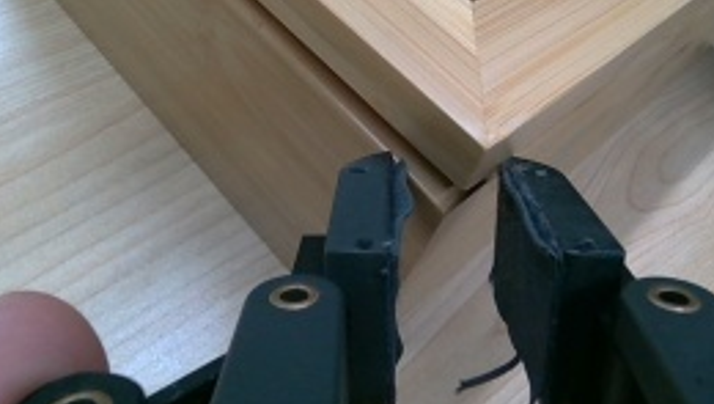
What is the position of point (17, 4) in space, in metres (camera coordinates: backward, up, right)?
(-0.206, 0.067, -0.114)

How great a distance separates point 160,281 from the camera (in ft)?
0.537

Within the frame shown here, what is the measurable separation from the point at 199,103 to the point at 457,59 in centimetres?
9.1

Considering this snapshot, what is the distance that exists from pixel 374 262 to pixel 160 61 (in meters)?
0.119

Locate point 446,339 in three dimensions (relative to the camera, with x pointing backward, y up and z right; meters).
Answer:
(-0.170, -0.039, 0.026)

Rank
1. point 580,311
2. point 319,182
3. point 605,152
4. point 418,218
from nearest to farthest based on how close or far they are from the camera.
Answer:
point 580,311 → point 418,218 → point 319,182 → point 605,152

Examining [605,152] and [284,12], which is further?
[605,152]

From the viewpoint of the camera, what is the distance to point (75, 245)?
16.4 cm

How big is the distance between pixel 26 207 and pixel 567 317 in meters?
0.151

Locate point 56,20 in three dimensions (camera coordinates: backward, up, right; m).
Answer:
(-0.205, 0.061, -0.101)

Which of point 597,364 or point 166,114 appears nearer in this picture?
point 597,364

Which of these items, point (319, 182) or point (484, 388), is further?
point (484, 388)

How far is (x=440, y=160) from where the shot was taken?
9.0cm

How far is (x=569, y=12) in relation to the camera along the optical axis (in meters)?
0.101

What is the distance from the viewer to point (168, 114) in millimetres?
181

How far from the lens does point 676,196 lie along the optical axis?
21.6 cm

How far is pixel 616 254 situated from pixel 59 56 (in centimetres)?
18.8

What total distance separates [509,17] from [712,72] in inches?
8.48

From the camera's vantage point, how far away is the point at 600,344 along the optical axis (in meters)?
0.075

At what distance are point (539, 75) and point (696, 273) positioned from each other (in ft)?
0.477

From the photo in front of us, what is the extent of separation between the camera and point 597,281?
7.2 cm

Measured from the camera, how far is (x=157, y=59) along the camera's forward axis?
6.61 inches

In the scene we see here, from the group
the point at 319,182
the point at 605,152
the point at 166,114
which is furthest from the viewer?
the point at 605,152
